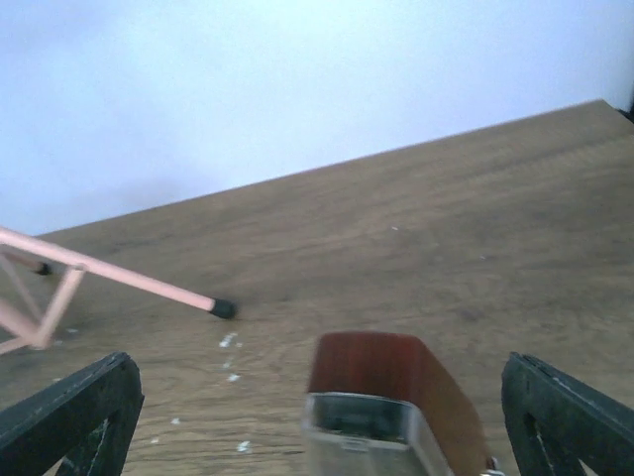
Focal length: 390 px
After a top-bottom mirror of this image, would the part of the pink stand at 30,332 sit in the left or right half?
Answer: left
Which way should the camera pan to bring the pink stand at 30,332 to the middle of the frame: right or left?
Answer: left
